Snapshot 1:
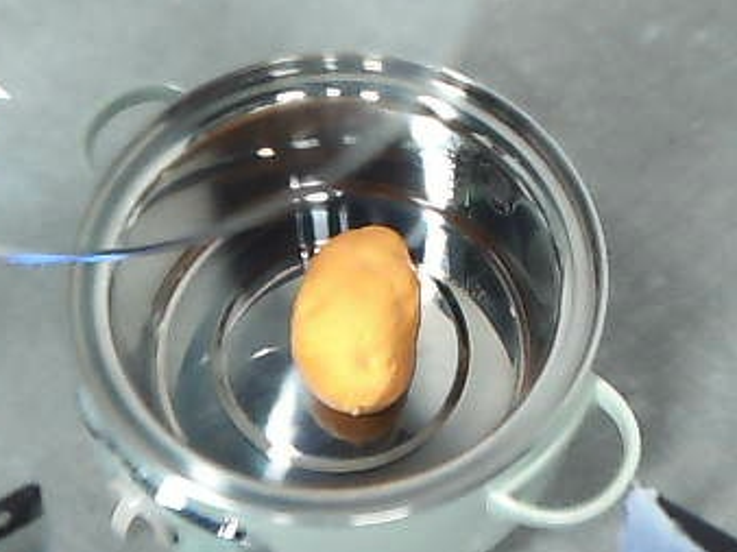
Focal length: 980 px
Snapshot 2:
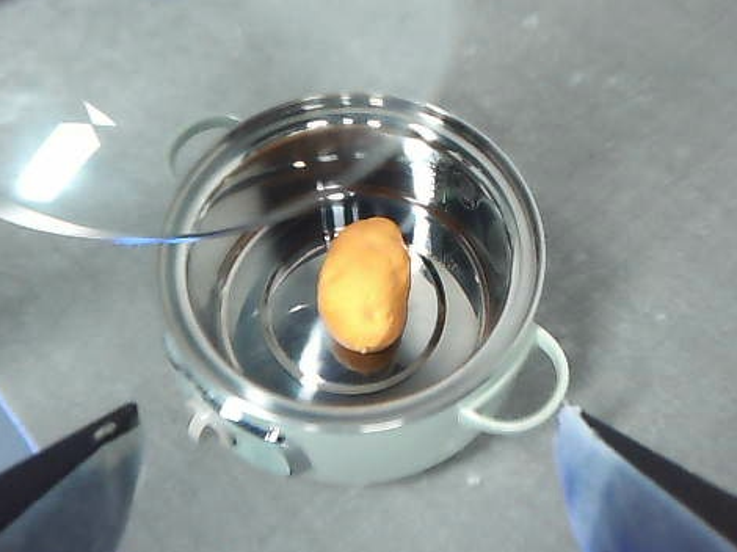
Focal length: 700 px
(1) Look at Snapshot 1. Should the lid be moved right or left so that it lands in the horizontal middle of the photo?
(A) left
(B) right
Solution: (B) right
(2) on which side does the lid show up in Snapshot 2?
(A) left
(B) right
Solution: (A) left
